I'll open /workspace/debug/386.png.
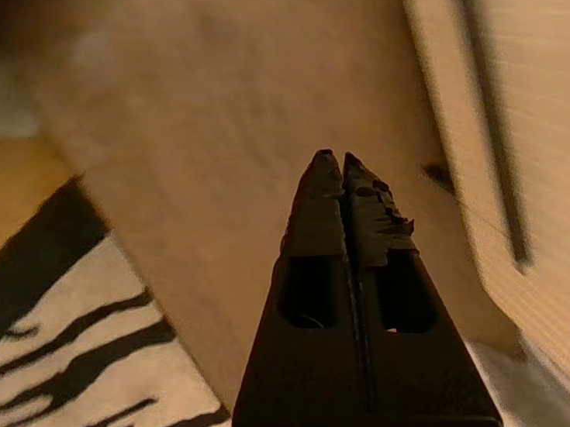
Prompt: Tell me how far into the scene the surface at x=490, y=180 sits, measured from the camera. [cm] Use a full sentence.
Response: By my estimate, the surface at x=490, y=180 is 51.0 cm from the camera.

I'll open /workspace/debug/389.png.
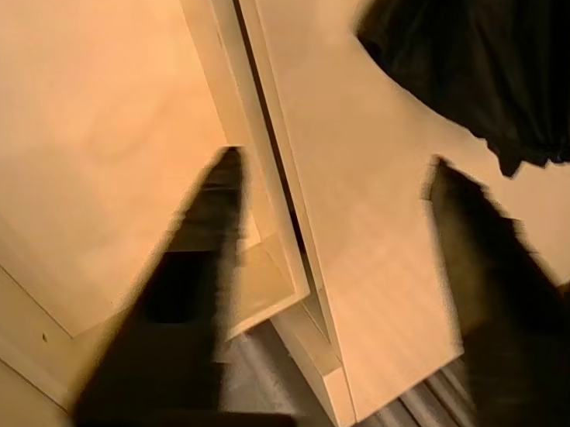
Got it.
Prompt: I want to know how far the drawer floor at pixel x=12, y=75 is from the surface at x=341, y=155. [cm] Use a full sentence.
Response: From the drawer floor at pixel x=12, y=75 to the surface at x=341, y=155 it is 19.3 cm.

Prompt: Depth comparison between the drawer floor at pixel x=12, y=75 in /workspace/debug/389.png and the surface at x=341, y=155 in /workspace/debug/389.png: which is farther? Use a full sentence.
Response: Of the drawer floor at pixel x=12, y=75 in /workspace/debug/389.png and the surface at x=341, y=155 in /workspace/debug/389.png, the camera is farther from the drawer floor at pixel x=12, y=75 in /workspace/debug/389.png.

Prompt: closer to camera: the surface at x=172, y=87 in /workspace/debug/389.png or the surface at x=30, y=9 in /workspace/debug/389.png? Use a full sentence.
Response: For the surface at x=172, y=87 in /workspace/debug/389.png versus the surface at x=30, y=9 in /workspace/debug/389.png, closer to the camera is the surface at x=30, y=9 in /workspace/debug/389.png.

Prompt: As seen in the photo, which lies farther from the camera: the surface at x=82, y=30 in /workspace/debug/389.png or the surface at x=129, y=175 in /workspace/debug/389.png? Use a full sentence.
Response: Of the surface at x=82, y=30 in /workspace/debug/389.png and the surface at x=129, y=175 in /workspace/debug/389.png, the one sitting further away is the surface at x=129, y=175 in /workspace/debug/389.png.

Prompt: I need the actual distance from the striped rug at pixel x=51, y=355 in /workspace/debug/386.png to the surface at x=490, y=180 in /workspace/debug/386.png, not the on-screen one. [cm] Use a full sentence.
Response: The actual distance between the striped rug at pixel x=51, y=355 in /workspace/debug/386.png and the surface at x=490, y=180 in /workspace/debug/386.png is close to 62.2 cm.

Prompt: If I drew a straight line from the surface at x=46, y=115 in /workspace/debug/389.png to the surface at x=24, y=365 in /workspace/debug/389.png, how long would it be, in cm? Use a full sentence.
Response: Taking depth into account, the surface at x=46, y=115 in /workspace/debug/389.png and the surface at x=24, y=365 in /workspace/debug/389.png are 16.7 cm apart.

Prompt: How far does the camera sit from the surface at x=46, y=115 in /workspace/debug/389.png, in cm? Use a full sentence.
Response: The depth of the surface at x=46, y=115 in /workspace/debug/389.png is 30.5 cm.

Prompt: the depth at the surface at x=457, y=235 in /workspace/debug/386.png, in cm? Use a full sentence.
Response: The depth at the surface at x=457, y=235 in /workspace/debug/386.png is 76.7 cm.

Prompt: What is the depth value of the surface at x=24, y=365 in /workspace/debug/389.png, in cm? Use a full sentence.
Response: From the lens, the surface at x=24, y=365 in /workspace/debug/389.png is about 33.9 cm away.

